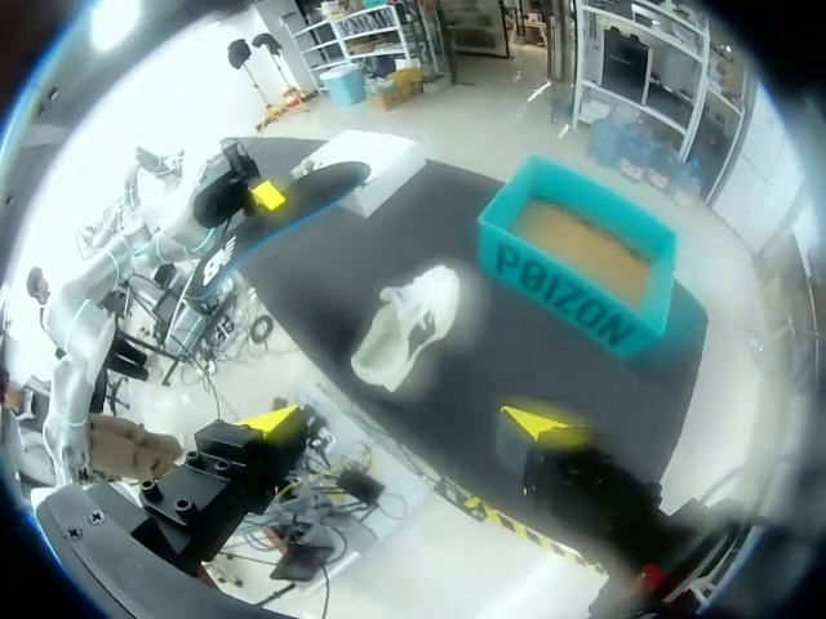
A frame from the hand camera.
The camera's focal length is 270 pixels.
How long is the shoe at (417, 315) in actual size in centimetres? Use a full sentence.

Measured along its longest side, the shoe at (417, 315) is about 26.3 cm.

